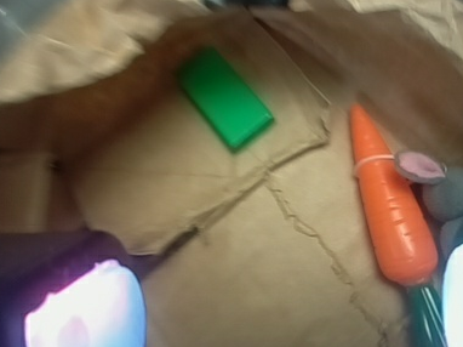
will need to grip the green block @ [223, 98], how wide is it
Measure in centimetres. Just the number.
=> 3.1
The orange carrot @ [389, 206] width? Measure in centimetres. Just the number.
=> 2.6
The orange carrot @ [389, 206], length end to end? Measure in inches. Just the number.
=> 3.6
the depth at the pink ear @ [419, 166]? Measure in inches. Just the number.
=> 7.0
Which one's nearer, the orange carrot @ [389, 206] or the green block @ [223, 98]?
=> orange carrot
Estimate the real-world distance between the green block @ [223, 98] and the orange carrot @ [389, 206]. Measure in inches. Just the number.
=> 4.2
